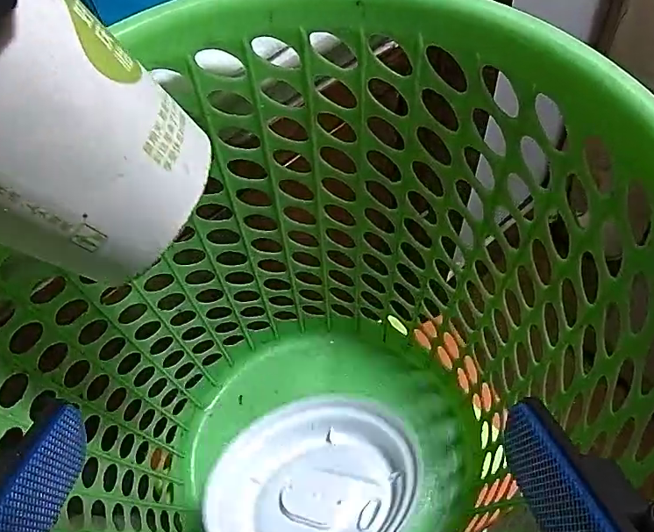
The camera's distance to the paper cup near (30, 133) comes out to 9.4 cm.
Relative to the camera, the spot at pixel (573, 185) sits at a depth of 19.1 cm.
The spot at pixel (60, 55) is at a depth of 9.3 cm.
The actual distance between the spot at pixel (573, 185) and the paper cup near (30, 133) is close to 18.2 cm.
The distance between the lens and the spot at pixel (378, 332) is 32.2 cm.
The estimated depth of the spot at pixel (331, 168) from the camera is 25.7 cm.
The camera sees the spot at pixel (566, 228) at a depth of 21.0 cm.
